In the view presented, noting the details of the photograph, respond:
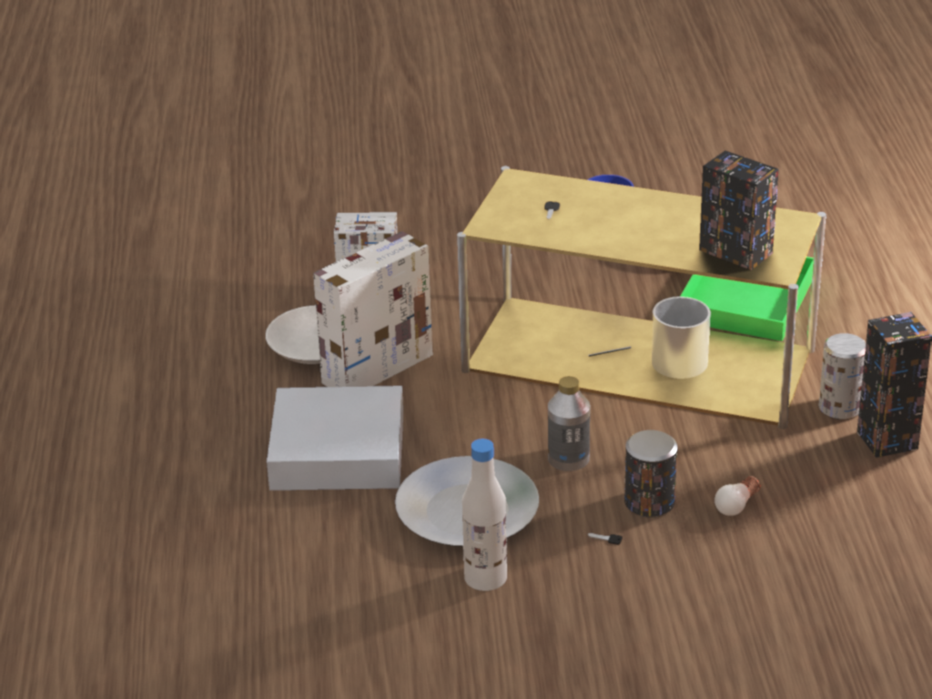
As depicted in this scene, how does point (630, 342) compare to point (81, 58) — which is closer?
point (630, 342)

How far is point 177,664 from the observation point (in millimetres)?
2777

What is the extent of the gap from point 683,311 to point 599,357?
6.11 inches

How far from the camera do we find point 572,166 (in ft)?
12.739

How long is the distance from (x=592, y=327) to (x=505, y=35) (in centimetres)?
113.7

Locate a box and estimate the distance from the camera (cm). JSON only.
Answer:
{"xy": [374, 312], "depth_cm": 323.4}

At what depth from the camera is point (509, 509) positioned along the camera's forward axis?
3.029 metres

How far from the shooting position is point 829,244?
11.902 feet

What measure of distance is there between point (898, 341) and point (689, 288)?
0.539 m

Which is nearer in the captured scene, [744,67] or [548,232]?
[548,232]

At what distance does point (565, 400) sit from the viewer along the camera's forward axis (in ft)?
10.016

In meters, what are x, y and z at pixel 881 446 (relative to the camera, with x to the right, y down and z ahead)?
(0.625, 0.146, 3.105)

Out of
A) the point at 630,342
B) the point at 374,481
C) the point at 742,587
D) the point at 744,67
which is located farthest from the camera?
the point at 744,67

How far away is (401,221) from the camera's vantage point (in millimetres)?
3729

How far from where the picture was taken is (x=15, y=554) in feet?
9.769

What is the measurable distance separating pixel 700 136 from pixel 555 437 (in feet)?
3.562

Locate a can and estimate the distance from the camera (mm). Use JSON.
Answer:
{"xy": [842, 376], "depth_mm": 3149}

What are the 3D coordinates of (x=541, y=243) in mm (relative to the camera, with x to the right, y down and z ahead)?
(115, -162, 3162)

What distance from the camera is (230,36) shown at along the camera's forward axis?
438.3 cm
